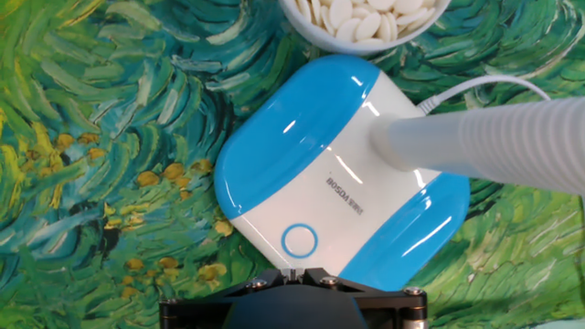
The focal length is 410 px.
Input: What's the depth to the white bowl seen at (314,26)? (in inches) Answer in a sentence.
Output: The white bowl seen at (314,26) appears at a camera distance of 10.8 in.
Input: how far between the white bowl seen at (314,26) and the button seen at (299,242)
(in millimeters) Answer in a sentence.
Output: distance from the white bowl seen at (314,26) to the button seen at (299,242) is roughly 152 mm
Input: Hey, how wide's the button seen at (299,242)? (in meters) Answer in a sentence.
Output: Measured across, the button seen at (299,242) comes to 0.026 m.
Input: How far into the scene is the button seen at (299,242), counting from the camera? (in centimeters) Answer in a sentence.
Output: The camera is separated from the button seen at (299,242) by 30.4 cm.
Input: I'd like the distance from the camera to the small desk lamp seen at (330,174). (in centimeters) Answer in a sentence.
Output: From where the picture was taken, the small desk lamp seen at (330,174) is about 30.1 cm away.
